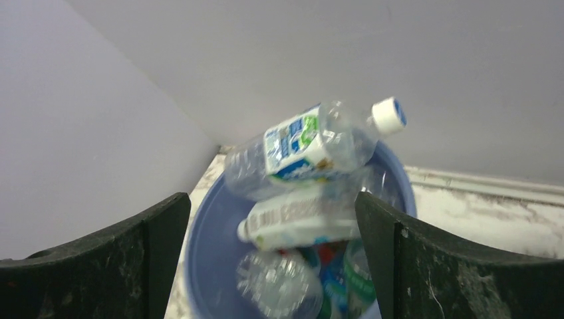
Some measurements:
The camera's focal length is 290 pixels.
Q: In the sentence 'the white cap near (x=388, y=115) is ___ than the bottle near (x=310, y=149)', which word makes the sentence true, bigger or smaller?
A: smaller
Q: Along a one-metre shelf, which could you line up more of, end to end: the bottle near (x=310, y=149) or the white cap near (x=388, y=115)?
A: the white cap
